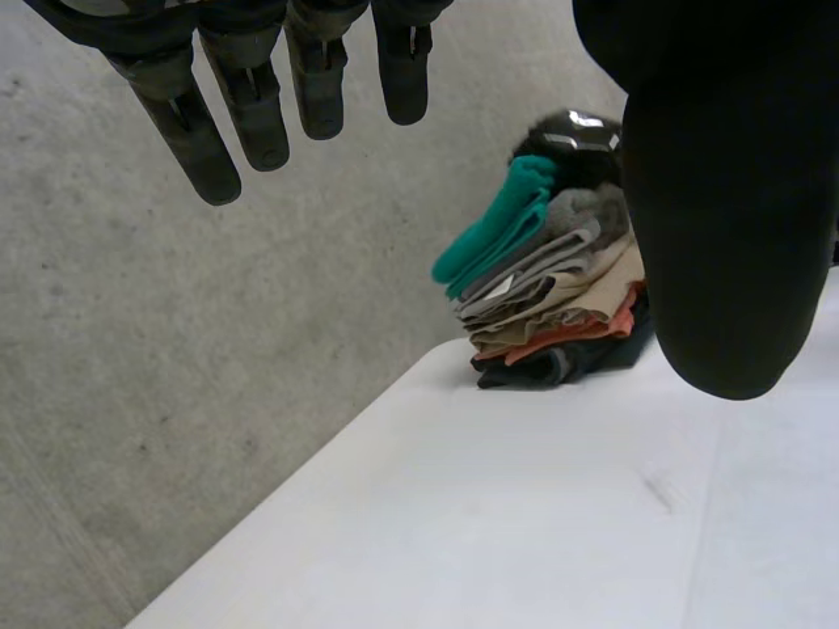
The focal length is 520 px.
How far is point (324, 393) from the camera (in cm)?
80.7
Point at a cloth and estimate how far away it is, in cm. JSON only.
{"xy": [517, 212], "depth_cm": 59.1}
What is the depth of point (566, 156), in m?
0.566
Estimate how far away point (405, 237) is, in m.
1.017
